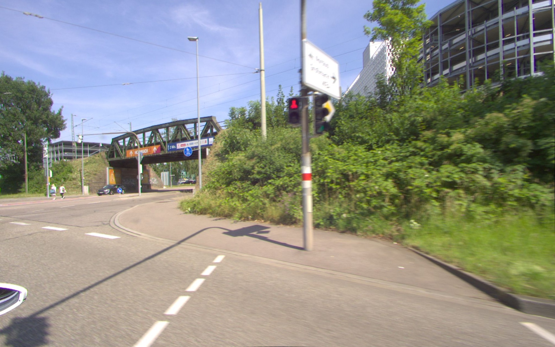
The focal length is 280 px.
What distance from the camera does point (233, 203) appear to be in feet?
34.1

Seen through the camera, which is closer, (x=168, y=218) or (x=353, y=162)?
(x=353, y=162)

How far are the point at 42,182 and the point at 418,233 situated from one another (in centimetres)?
4866

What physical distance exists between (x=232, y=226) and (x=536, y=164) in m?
8.67

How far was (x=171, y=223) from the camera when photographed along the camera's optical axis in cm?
988

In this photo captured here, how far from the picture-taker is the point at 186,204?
13.1 m

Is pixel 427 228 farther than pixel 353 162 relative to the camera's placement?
No

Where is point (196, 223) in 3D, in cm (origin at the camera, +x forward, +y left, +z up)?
(992, 283, -150)

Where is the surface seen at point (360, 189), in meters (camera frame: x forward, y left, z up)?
(8.64, -2.53, -0.31)

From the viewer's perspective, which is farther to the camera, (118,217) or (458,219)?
(118,217)

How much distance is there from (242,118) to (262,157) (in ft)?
27.3

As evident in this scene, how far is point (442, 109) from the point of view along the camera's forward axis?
11456mm

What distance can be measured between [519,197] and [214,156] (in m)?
20.3

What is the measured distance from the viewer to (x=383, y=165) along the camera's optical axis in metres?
9.82

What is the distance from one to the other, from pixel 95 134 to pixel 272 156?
2588 cm

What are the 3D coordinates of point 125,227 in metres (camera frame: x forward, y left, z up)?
(9.47, 5.08, -1.56)

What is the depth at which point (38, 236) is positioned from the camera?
26.8 feet

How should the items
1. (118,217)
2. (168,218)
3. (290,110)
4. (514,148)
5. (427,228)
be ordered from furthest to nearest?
(118,217)
(168,218)
(514,148)
(427,228)
(290,110)

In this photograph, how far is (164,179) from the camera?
74.6m

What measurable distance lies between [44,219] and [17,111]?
41.1 m

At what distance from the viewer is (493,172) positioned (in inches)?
292

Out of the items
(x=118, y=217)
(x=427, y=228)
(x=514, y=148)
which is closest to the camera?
(x=427, y=228)

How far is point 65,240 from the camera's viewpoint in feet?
24.2
